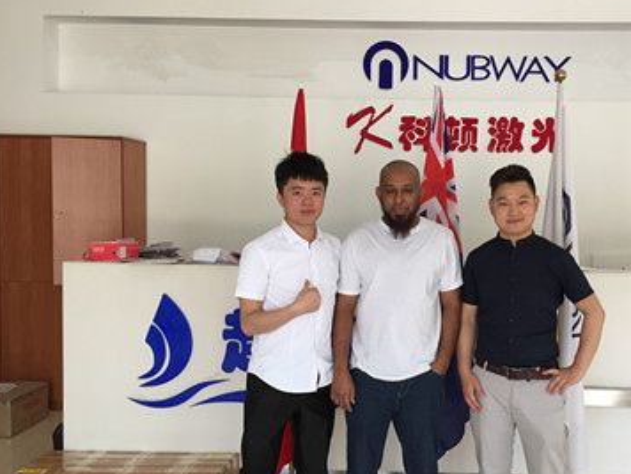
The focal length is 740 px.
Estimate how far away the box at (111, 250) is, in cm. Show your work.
Edges: (84, 254), (138, 249)
True size ≈ 31.3 cm
Size in the image = √((138 - 84)² + (254 - 249)²) = 54 px
Distance from the camera = focal length · true size / size in the image = 740 · 31.3 / 54 = 428.9 cm
